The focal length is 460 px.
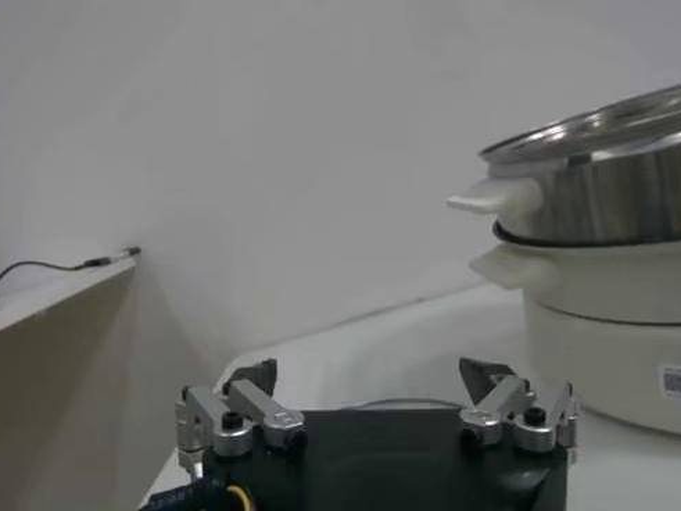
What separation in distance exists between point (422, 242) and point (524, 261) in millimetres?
370

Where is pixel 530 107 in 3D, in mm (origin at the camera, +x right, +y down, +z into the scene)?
(278, -216, 662)

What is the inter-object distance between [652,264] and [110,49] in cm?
72.4

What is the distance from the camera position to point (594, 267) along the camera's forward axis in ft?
0.974

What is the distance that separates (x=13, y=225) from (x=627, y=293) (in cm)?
83.6

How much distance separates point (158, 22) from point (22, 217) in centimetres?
37.2

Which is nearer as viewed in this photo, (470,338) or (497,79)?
(470,338)

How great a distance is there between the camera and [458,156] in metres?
0.681

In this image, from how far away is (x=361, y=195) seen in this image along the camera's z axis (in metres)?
0.699

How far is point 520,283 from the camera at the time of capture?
0.334 metres

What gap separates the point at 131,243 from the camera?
72.6 cm

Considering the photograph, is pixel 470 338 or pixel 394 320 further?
pixel 394 320

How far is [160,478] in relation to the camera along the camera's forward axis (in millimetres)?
467

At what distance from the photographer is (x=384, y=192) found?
2.285ft

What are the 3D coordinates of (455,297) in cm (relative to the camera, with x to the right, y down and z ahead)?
(17.6, 6.5, 69.4)

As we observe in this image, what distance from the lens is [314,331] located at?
0.741m

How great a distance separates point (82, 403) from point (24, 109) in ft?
1.602

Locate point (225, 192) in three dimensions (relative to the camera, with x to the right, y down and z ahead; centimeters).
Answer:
(-17.7, -9.7, 70.4)

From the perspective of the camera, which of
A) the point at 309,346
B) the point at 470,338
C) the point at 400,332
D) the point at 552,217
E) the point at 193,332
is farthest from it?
the point at 193,332

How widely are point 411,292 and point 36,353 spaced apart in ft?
2.101

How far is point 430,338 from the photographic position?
1.924ft

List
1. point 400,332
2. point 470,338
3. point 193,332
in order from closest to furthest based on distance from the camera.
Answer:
point 470,338, point 400,332, point 193,332
